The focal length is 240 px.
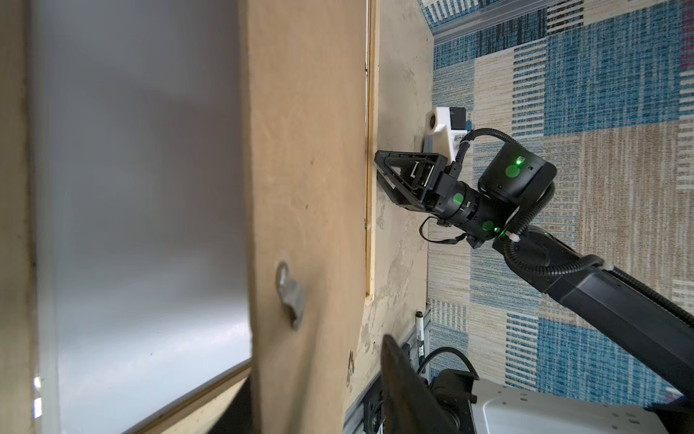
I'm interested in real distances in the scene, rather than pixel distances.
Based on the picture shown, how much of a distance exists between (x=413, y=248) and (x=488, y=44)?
53.8 cm

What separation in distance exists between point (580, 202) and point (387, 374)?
2.301 ft

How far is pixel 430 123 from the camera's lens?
0.364 m

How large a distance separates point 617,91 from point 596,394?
1.971ft

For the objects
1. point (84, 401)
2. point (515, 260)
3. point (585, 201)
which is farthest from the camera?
point (585, 201)

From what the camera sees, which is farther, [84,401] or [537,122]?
[537,122]

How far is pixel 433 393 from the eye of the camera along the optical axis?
0.381 m

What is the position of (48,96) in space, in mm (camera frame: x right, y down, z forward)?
(-134, -50, 114)

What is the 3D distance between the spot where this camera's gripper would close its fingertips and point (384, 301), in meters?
0.379

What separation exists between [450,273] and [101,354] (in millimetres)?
733

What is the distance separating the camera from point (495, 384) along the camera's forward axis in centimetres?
37.6

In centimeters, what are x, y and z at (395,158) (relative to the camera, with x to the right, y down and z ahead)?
(8.2, -6.4, 32.4)

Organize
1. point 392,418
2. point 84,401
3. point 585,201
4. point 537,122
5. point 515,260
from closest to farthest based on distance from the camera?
point 392,418 < point 84,401 < point 515,260 < point 585,201 < point 537,122

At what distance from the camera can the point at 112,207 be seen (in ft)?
0.440

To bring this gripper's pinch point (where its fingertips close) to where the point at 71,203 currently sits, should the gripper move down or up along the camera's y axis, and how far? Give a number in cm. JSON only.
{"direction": "up", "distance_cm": 5.3}

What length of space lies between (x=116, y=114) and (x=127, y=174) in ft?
0.101

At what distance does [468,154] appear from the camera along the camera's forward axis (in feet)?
2.178

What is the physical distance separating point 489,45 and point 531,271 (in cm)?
60.0

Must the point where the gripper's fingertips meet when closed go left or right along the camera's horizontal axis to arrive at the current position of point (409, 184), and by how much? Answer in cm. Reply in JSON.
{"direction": "right", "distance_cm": 10.5}

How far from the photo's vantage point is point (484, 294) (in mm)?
646

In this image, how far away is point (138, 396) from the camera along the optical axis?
0.147 meters

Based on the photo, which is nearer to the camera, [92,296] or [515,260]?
[92,296]

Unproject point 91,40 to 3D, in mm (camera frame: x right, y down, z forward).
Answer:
(-125, -82, 125)

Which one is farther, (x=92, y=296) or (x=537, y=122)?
(x=537, y=122)

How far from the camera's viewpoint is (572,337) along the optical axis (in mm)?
546

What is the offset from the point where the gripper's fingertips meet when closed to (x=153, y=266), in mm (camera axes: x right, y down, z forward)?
(-111, -18, 57)

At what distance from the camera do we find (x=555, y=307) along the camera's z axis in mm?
563
